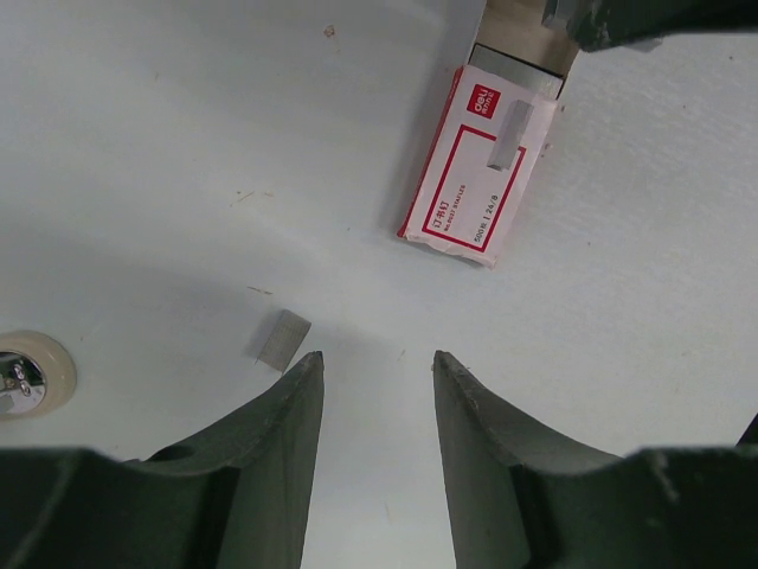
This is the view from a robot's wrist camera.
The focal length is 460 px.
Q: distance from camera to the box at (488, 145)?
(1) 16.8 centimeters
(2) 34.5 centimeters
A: (1)
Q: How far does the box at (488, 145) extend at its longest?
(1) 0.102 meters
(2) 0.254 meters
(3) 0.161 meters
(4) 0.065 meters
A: (4)
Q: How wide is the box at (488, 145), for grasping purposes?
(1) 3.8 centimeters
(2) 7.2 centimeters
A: (1)
